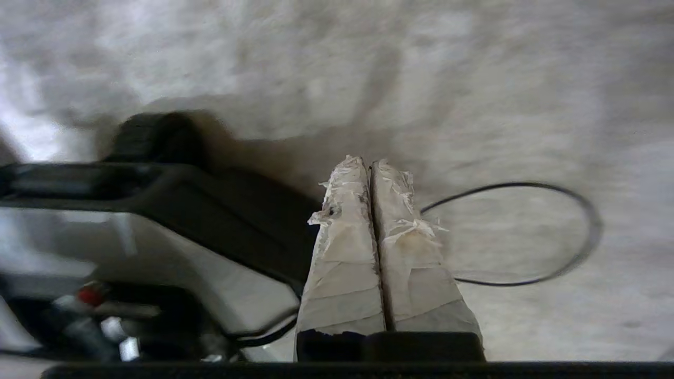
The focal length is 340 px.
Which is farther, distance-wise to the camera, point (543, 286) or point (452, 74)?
point (543, 286)

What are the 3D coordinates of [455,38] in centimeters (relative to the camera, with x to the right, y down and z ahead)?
(13.7, -17.6, 38.7)

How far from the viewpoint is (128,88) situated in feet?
1.63

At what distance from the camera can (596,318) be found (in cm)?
60.7

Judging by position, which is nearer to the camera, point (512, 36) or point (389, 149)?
point (512, 36)

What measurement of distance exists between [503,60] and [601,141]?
17.1 centimetres

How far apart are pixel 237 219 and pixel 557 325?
636mm

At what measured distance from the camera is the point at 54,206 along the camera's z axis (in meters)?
0.29

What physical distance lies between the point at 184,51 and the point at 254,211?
10.13 inches

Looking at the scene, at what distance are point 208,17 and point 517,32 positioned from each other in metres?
0.37

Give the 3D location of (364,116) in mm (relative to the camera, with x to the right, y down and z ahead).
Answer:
(38, -103, 461)

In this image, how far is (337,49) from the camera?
41.8 cm

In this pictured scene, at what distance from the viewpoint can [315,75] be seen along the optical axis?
1.445 ft

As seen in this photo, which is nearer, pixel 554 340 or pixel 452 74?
pixel 452 74

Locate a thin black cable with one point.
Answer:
[566, 190]

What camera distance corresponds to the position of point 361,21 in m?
0.40

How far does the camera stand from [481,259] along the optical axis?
572mm

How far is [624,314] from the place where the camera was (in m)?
0.59
